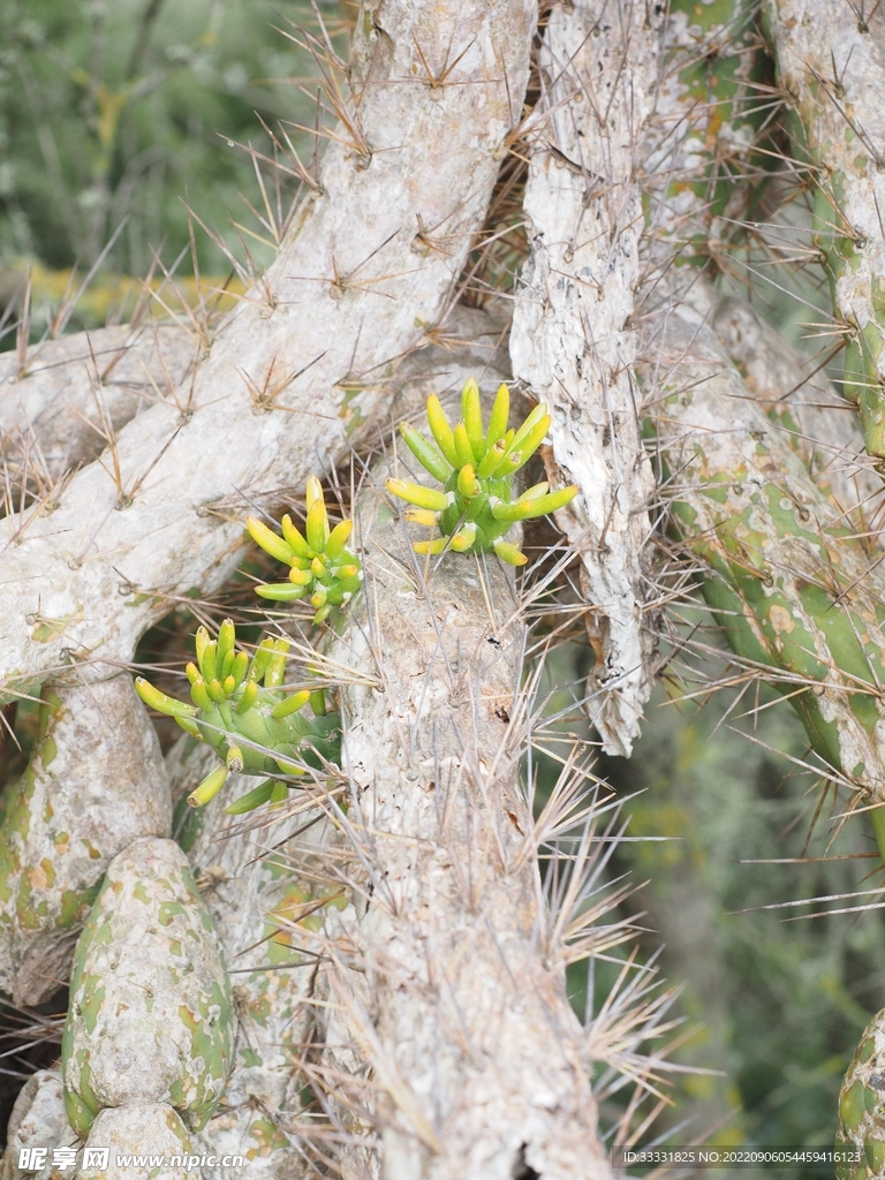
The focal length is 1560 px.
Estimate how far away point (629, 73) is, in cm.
59.5
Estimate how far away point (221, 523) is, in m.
0.561
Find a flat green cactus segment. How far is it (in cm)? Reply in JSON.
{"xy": [149, 995], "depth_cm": 50.7}
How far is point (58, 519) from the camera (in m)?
0.545
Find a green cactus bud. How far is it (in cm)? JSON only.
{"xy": [252, 717], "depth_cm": 50.0}
